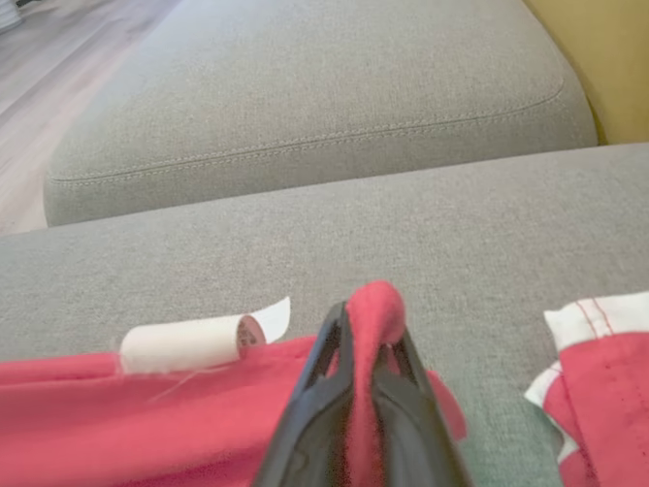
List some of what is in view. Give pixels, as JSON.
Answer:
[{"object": "white label", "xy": [201, 340]}]

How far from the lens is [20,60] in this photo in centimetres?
226.4

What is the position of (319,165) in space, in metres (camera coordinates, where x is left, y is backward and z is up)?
(0.004, -0.424, 0.068)

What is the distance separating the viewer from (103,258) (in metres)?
0.283

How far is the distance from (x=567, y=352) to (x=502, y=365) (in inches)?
1.26

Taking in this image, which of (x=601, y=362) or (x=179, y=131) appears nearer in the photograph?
(x=601, y=362)

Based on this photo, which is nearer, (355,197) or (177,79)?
(355,197)

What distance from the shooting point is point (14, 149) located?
1476mm

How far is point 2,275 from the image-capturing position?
29.0 cm

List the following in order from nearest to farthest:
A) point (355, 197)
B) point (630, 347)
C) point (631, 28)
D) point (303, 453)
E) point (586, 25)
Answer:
point (303, 453)
point (630, 347)
point (355, 197)
point (631, 28)
point (586, 25)

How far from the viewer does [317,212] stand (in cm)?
27.9

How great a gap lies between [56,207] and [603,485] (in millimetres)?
508

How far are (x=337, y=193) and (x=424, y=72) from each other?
0.644ft

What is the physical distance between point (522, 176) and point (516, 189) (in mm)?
17

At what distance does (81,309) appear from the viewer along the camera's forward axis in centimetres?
24.2

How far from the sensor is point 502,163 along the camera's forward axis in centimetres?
30.0

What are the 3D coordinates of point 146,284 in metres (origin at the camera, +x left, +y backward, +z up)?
(0.090, -0.249, -0.021)

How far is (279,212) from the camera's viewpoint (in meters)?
0.289
